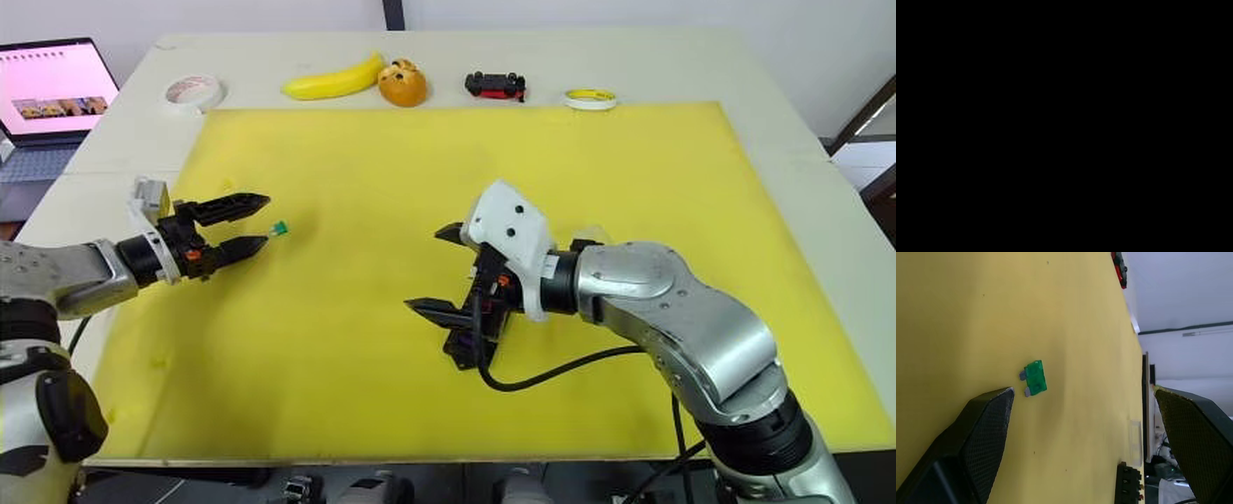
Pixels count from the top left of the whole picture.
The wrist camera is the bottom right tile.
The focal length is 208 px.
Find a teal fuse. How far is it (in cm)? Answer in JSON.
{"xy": [1035, 378], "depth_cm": 11.8}
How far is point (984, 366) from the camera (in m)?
0.092
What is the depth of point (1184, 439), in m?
0.075
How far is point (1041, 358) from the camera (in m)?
0.134
